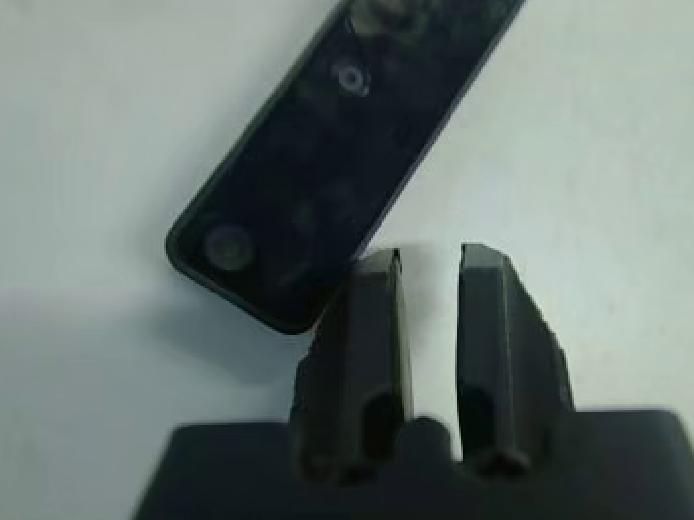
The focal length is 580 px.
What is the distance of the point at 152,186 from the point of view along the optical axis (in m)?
0.113

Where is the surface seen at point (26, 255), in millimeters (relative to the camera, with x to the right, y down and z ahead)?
(-54, -1, 109)

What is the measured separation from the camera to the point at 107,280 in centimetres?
11.1

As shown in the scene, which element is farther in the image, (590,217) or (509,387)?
(590,217)

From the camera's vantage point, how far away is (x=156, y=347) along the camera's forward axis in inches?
4.41

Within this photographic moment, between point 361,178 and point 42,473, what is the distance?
2.99 inches

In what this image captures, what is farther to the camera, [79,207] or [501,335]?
[79,207]

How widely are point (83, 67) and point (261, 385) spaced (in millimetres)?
64

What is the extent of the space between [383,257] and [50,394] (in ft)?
0.202

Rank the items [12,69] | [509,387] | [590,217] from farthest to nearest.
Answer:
[590,217] → [12,69] → [509,387]

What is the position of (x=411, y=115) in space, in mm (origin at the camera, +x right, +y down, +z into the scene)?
(13, -29, 116)

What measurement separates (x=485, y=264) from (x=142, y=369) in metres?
0.064

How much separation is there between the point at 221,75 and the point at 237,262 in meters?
0.036

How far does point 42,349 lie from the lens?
10.8 cm

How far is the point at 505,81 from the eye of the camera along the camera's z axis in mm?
129

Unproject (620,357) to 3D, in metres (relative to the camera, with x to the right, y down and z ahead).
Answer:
(0.065, 0.023, 0.131)

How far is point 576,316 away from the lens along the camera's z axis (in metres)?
0.130

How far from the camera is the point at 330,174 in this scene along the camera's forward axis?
113 millimetres

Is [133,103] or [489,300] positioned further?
[133,103]

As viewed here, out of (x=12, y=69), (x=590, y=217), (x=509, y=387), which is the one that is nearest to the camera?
(x=509, y=387)

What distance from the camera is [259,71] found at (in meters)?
0.118

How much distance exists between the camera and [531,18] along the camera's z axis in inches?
5.14

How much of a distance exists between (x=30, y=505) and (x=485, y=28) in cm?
12.1
